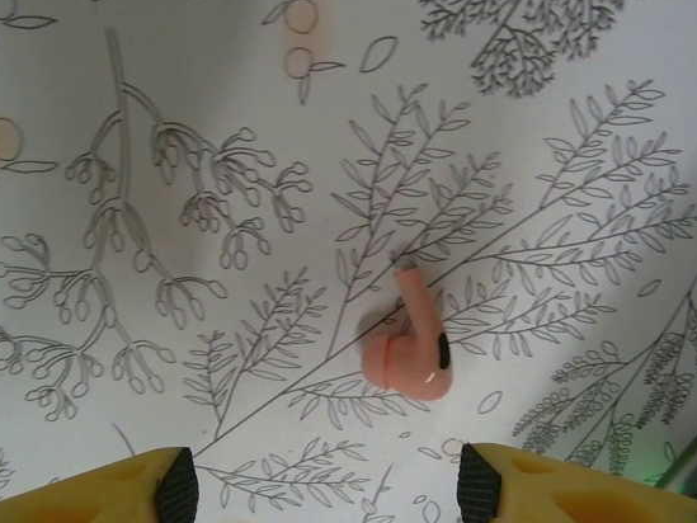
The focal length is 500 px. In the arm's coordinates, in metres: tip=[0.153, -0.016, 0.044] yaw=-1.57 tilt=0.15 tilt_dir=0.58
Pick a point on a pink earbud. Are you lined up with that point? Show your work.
Pink earbud: at (408, 364)
Going straight down, the gripper lands at: (337, 372)
Error right in the picture ~ 0.018 m
Error up in the picture ~ 0.005 m
Picture right, in the arm's axes = (cos(yaw), sin(yaw)) = (cos(-1.57), sin(-1.57)) = (0.001, -1.000)
Picture up, in the arm's axes = (-sin(yaw), cos(yaw)) = (1.000, 0.001)
Move = error right * picture right + error up * picture up = 0.018 * (0.001, -1.000) + 0.005 * (1.000, 0.001) = (0.005, -0.018) m
Goal = tip + move = (0.153, -0.016) + (0.005, -0.018) = (0.158, -0.034) m
Length of the move = sqrt(0.005**2 + (-0.018)**2) = 0.019 m
Lined up (within 0.02 m)? 0.019 < 0.02, so yes
